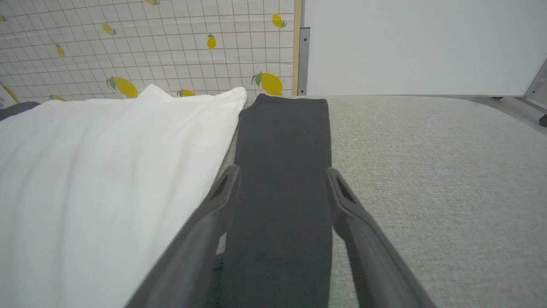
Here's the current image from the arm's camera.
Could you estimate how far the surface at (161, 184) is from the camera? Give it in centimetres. 16.7 cm
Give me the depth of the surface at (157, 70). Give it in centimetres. 79.0 cm
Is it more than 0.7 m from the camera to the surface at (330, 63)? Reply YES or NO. YES
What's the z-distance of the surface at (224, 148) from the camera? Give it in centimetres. 20.3 cm
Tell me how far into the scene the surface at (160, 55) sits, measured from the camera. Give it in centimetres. 75.9 cm
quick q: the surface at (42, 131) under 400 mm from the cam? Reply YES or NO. YES
